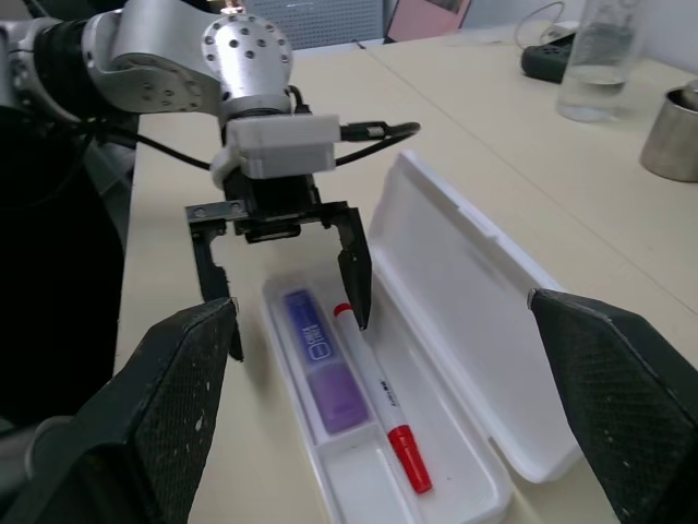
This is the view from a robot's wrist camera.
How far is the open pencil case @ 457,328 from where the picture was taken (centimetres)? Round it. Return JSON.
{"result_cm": 26}
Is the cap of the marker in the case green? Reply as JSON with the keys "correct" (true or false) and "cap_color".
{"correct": false, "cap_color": "red"}
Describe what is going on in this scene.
A silver robot arm with a black two-fingered gripper is reaching over an open white plastic case on a pale tabletop. The case holds a marker and a blue and purple item, and the black jaws of another gripper show at the lower corners of the view. Farther back on the table are a clear container and a metal cup.
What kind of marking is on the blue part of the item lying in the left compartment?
It has white printed lettering or a logo on it.
